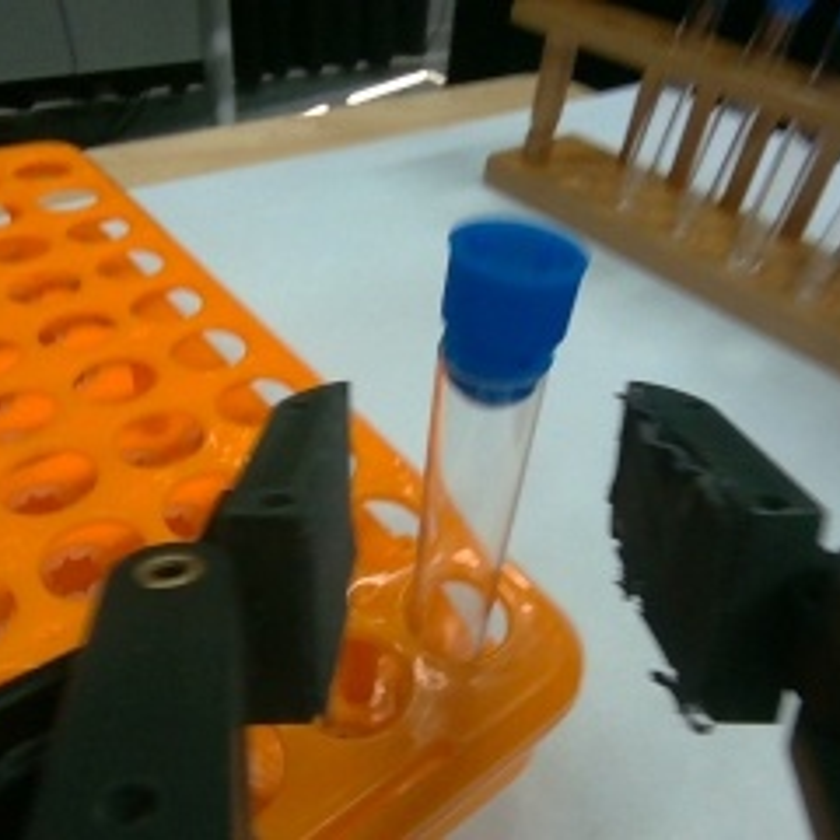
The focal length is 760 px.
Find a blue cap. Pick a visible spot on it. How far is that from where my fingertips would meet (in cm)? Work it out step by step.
Where the fingertips would meet: at (481, 471), depth: about 11.4 cm
Blue cap: at (516, 264), depth: about 8.6 cm
Ahead = object depth - fingertip depth = 8.6 - 11.4 = -2.8 cm
Right of the fingertips: about 0.2 cm
Down from the fingertips: about -2.5 cm
Distance = sqrt(ahead^2 + right^2 + down^2) = sqrt((-2.8)^2 + 0.2^2 + (-2.5)^2) = 3.8 cm
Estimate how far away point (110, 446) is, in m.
0.15
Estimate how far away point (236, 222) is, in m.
0.33
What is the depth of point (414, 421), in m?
0.24
